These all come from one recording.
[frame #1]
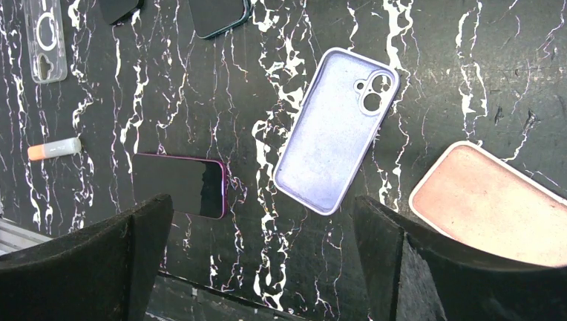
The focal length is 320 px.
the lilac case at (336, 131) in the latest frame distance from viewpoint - 312 millimeters.
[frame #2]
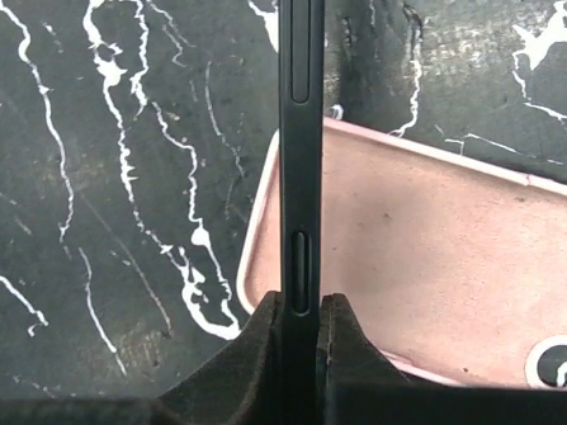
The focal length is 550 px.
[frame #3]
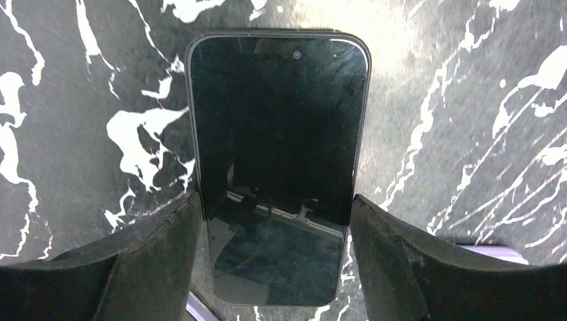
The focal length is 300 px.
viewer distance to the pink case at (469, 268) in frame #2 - 183 millimeters.
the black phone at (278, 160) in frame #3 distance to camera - 129 millimeters.
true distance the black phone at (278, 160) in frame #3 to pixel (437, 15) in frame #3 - 86 millimeters.
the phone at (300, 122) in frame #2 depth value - 98 millimeters.
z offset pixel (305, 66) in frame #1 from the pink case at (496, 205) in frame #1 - 61 millimeters.
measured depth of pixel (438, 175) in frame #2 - 182 millimeters.
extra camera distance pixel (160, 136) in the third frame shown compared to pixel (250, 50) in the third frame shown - 22 millimeters.
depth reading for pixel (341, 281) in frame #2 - 195 millimeters.
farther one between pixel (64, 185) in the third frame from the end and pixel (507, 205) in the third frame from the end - Pixel (64, 185) in the third frame from the end.
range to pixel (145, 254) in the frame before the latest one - 219 millimeters.
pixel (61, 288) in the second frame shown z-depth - 230 millimeters.
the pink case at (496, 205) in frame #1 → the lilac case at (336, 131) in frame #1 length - 147 millimeters.
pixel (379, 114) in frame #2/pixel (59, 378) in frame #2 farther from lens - Pixel (59, 378) in frame #2.
